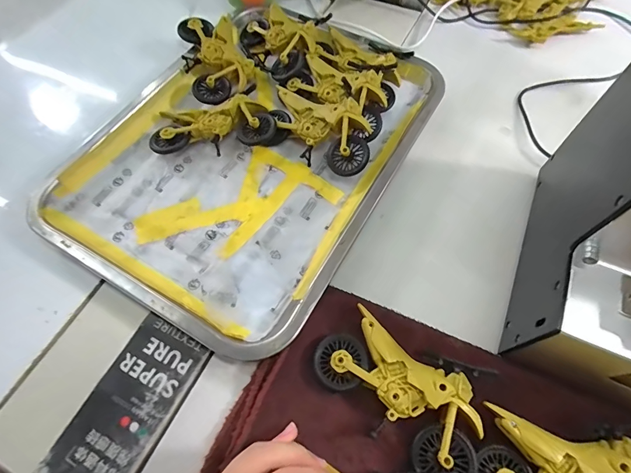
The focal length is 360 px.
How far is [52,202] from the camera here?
0.313 metres

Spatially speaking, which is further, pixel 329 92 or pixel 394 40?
pixel 394 40

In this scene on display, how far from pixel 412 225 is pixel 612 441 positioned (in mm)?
190

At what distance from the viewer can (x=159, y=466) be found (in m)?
0.235

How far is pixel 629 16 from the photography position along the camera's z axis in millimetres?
450

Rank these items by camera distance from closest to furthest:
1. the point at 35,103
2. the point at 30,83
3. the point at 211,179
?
the point at 211,179 → the point at 30,83 → the point at 35,103

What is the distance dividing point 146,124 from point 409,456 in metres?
0.359

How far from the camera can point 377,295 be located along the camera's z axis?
0.284m

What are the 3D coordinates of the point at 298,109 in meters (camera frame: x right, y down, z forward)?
(-0.016, -0.120, 0.341)

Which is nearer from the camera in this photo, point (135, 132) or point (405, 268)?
point (405, 268)

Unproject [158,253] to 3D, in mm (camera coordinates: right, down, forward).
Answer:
(-131, 14, 302)

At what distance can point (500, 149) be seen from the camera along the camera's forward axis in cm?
35.6

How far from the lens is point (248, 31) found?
41.2cm

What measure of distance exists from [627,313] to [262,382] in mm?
221

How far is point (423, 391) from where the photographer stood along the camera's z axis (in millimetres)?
232

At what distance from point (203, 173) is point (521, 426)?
1.020ft

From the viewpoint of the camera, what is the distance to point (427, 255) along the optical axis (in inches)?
11.93

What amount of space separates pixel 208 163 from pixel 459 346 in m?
0.264

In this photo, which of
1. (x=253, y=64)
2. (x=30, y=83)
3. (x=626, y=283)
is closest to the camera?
(x=626, y=283)

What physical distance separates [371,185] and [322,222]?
53 millimetres

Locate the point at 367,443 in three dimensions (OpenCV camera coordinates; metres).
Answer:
(0.034, 0.134, 0.235)

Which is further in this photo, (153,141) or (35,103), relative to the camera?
(35,103)

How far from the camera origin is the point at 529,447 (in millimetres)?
219
